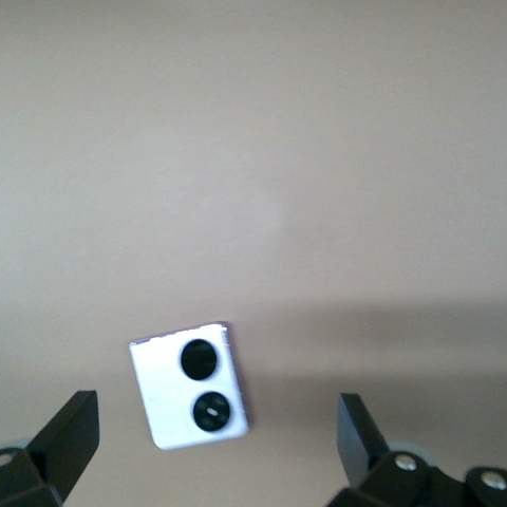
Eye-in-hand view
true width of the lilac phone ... 7.9 centimeters.
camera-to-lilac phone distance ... 31.0 centimeters.
